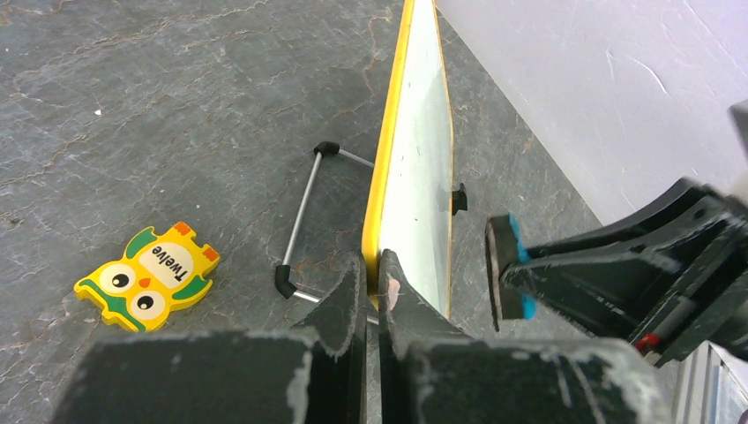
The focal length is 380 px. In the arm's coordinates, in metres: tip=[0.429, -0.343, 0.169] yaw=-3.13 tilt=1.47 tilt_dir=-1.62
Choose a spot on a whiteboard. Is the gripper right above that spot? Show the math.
Whiteboard: at (408, 208)
Where the gripper would land: (268, 346)
Offset right in the picture ≈ 0.026 m
Offset up in the picture ≈ 0.041 m
Picture right, in the arm's axes = (cos(yaw), sin(yaw)) = (cos(-3.13), sin(-3.13)) = (-1.000, -0.012)
Picture up, in the arm's axes = (-sin(yaw), cos(yaw)) = (0.012, -1.000)
Move = offset right × picture right + offset up × picture up = 0.026 × (-1.000, -0.012) + 0.041 × (0.012, -1.000) = (-0.026, -0.041) m
New position = tip + move = (0.429, -0.343) + (-0.026, -0.041) = (0.403, -0.384) m
Distance to move = √((-0.026)² + (-0.041)²) = 0.049 m
Lined up (within 0.02 m)? 0.049 ≥ 0.02, so no
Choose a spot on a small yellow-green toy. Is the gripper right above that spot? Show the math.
Small yellow-green toy: at (149, 284)
Where the gripper would land: (268, 346)
Offset right in the picture ≈ -0.081 m
Offset up in the picture ≈ 0.022 m
Picture right, in the arm's axes = (cos(yaw), sin(yaw)) = (cos(-3.13), sin(-3.13)) = (-1.000, -0.012)
Picture up, in the arm's axes = (-sin(yaw), cos(yaw)) = (0.012, -1.000)
Move = offset right × picture right + offset up × picture up = -0.081 × (-1.000, -0.012) + 0.022 × (0.012, -1.000) = (0.081, -0.021) m
New position = tip + move = (0.429, -0.343) + (0.081, -0.021) = (0.510, -0.364) m
Distance to move = √(0.081² + (-0.021)²) = 0.084 m
Lined up (within 0.02 m)? 0.084 ≥ 0.02, so no
